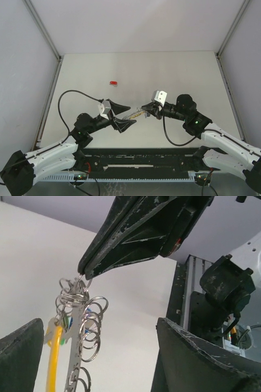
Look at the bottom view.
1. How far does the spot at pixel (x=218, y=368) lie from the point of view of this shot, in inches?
3.0 inches
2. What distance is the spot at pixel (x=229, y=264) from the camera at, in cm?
43.9 centimeters
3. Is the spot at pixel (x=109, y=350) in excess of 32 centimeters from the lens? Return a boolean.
true
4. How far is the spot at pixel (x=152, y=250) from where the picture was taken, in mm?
217 millimeters
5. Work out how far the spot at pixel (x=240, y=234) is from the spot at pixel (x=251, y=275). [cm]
34.6 centimeters
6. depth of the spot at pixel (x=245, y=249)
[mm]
435 millimeters
